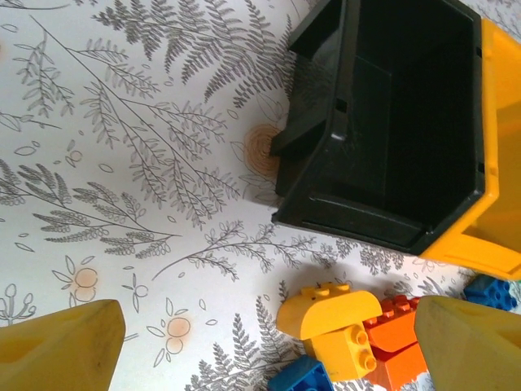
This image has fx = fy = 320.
Tell me the along-axis distance from the gripper's tips to the orange-yellow bin seen at (482,242). Measure in inches. Leave out the unit. 5
on the wrist cam picture how far up or down is the yellow lego seen at (324,317) from where the fingers aim
Measure in inches. Leave out the unit. Positive means up. -3
how much distance between gripper fingers and the blue lego seen at (304,375)
Measure in inches. Leave out the unit. 5
The yellow lego seen at (324,317): how far in front of the fingers, along the direction the hand points? Measure in inches. Leave out the unit. 3
The orange-yellow bin seen at (482,242), left of the hand or right of it? right
How far ahead of the fingertips is the black bin seen at (378,147), measured along the gripper's pointing direction? Measure in inches. Leave out the unit. 8
Tell me which way, left or right, the TCP should go for the yellow lego seen at (324,317). right
